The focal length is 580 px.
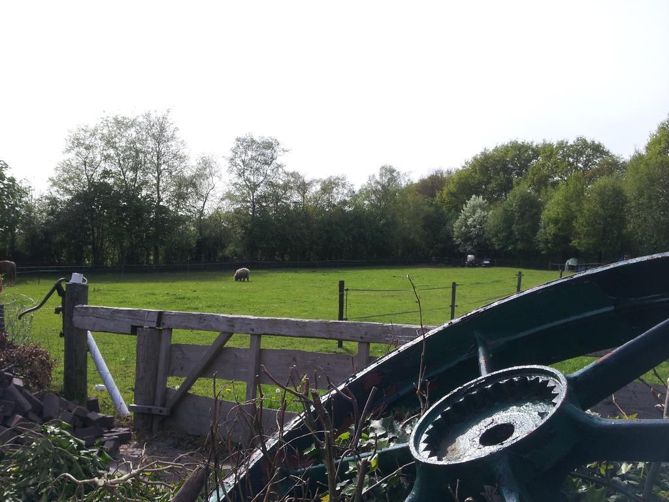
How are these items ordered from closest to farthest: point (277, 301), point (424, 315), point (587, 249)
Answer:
point (424, 315) < point (277, 301) < point (587, 249)

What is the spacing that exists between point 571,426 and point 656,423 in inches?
7.0

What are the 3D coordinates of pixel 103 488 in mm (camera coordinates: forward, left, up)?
(2543, 1005, -1033)

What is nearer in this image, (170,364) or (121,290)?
(170,364)

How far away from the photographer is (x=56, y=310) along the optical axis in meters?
7.09

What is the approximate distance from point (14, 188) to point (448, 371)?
149 ft

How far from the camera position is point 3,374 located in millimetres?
5684

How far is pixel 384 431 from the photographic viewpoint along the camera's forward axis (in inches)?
76.5

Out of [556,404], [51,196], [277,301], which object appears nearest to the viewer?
[556,404]

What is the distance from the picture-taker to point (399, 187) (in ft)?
245

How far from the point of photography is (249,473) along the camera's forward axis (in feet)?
6.20

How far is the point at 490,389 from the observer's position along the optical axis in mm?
1653

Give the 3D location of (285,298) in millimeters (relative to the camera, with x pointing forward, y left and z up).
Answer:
(24688, 2055, -2000)

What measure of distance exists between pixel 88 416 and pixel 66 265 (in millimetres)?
42658

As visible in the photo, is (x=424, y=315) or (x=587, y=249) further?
(x=587, y=249)

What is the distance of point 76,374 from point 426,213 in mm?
68848

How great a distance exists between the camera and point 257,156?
59.8 m

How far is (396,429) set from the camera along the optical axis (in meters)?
1.94

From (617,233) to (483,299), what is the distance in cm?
3613

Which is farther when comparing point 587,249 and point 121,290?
point 587,249

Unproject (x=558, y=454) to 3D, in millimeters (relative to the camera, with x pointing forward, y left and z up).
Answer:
(1362, -523, -474)

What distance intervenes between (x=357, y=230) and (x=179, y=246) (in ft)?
71.6

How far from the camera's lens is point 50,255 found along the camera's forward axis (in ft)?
152
